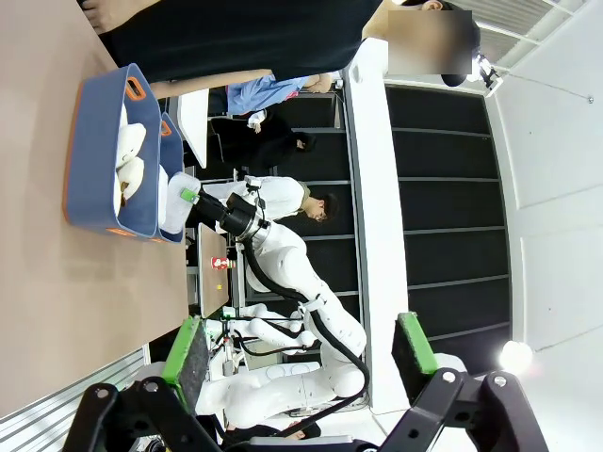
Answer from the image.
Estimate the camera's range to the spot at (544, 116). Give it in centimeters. 298.2 cm
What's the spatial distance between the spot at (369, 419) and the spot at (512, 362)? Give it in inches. 77.4 in
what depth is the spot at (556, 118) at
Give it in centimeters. 277.8 cm
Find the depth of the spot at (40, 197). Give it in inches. 14.2 in
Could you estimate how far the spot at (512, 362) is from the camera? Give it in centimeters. 260.9 cm
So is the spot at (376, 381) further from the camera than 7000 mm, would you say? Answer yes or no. no
